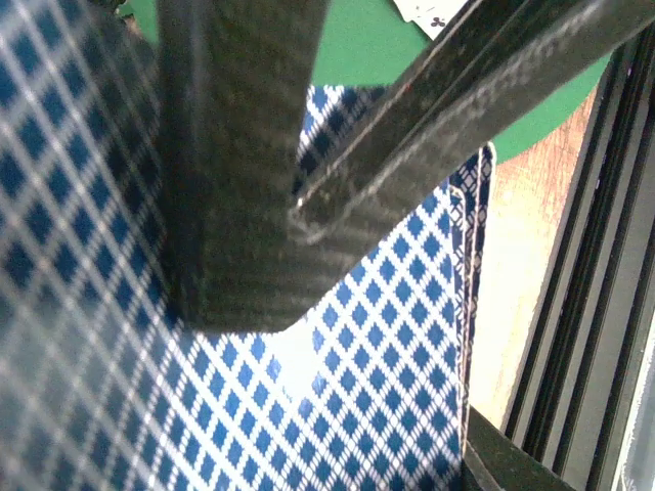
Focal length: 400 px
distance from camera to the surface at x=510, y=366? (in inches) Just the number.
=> 12.9
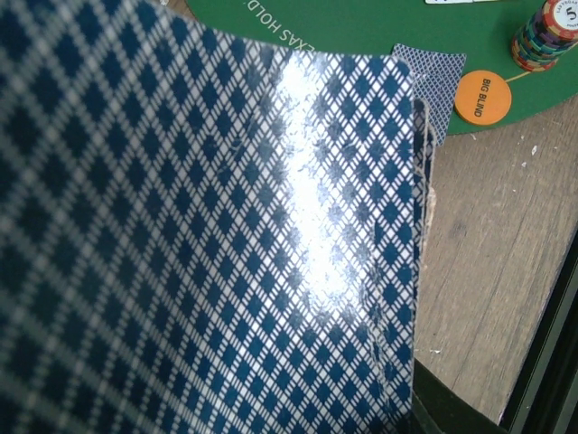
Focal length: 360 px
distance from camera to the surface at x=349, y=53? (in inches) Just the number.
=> 12.2
